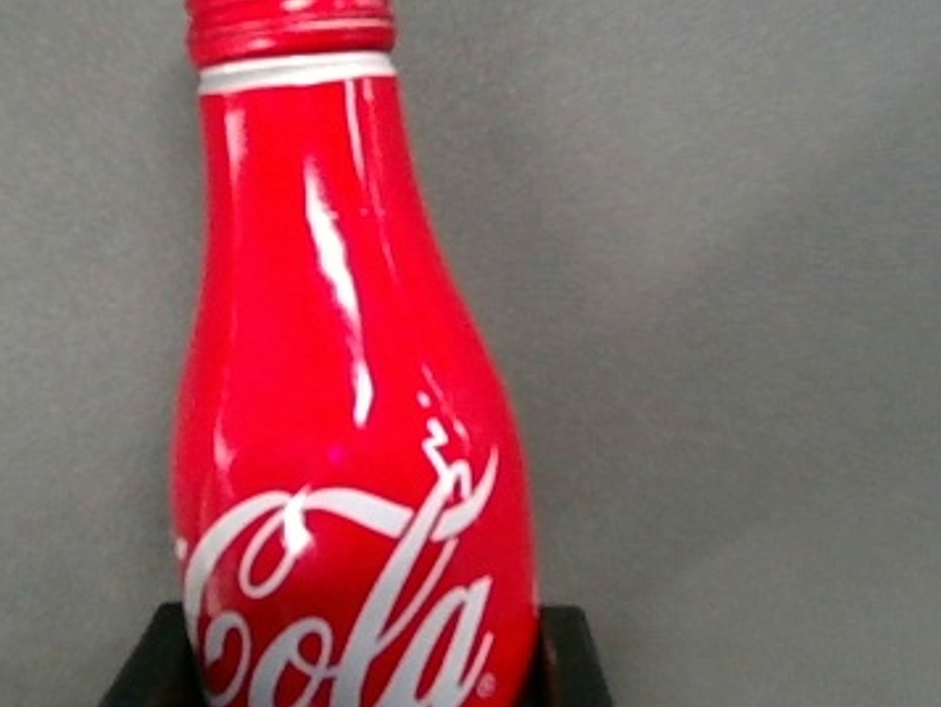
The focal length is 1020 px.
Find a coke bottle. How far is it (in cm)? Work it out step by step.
Position in the image: (349, 489)
Edges: (178, 438), (509, 411)
Apparent size = √((509 − 178)² + (438 − 411)²) = 332 px
Real size ≈ 4.2 cm
Distance from the camera = focal length × real size ÷ apparent size = 1020 × 4.2 ÷ 332 = 12.9 cm
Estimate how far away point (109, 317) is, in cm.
17.1
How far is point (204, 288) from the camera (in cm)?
13.1
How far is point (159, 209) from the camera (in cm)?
16.9
